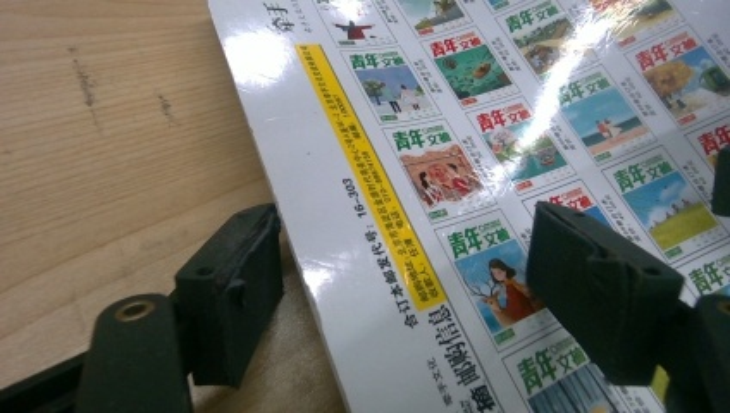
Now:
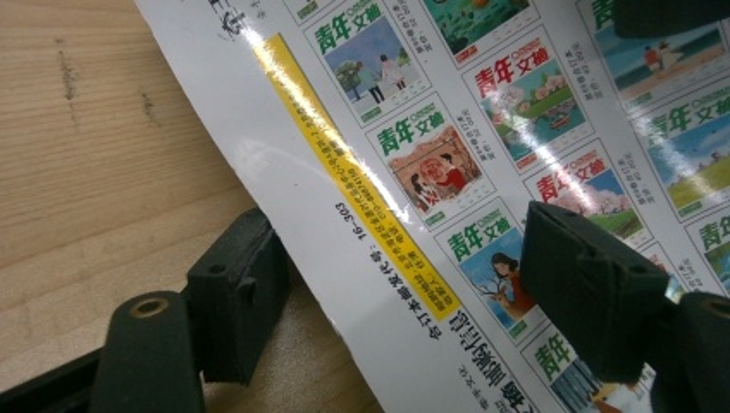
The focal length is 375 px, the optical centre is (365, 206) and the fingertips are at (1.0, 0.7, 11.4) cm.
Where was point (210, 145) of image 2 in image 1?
[230, 140]
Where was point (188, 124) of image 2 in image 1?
[206, 122]
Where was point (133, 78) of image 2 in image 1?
[147, 81]
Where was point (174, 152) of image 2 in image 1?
[196, 149]
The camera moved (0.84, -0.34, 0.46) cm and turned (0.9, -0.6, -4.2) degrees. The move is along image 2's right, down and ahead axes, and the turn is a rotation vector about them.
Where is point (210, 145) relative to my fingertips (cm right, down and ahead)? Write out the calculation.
Same point in image 1: (230, 140)
Lens distortion: small
With the camera's turn undone = (230, 140) rotated by (-0.9, 0.6, 4.2) degrees = (240, 137)
Shift in x = 240 − 210 = 30 px
Pixels from centre = 240 − 365 = -125 px
Depth = (focal length × move right − pixels from centre × move ahead) ÷ shift = (375 × 0.84 − (-125) × 0.46) ÷ 30 = (315 − (-57.5)) ÷ 30 = 372.5 ÷ 30 = 12.4 cm
Right of the camera = (x − centre x) × depth ÷ focal length = (210 − 365) × 12.4 ÷ 375 = -5.1 cm
Down from the camera = (y − centre y) × depth ÷ focal length = (145 − 206) × 12.4 ÷ 375 = -2.0 cm
From the fingertips = (right, down, depth) − fingertips = (-5.1, -2.0, 12.4) − (1.0, 0.7, 11.4) = (-6.1, -2.7, 1.0) cm
Between the fingers? no
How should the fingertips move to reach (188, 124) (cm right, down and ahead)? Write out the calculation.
Same point in image 1: (206, 122)
Lens distortion: small
With the camera's turn undone = (206, 122) rotated by (-0.9, 0.6, 4.2) degrees = (217, 117)
Shift in x = 217 − 188 = 29 px
Pixels from centre = 217 − 365 = -148 px
Depth = (focal length × move right − pixels from centre × move ahead) ÷ shift = (375 × 0.84 − (-148) × 0.46) ÷ 29 = (315 − (-68.08)) ÷ 29 = 383.08 ÷ 29 = 13.2 cm
Right of the camera = (x − centre x) × depth ÷ focal length = (188 − 365) × 13.2 ÷ 375 = -6.2 cm
Down from the camera = (y − centre y) × depth ÷ focal length = (124 − 206) × 13.2 ÷ 375 = -2.9 cm
From the fingertips = (right, down, depth) − fingertips = (-6.2, -2.9, 13.2) − (1.0, 0.7, 11.4) = (-7.2, -3.6, 1.8) cm
Between the fingers? no
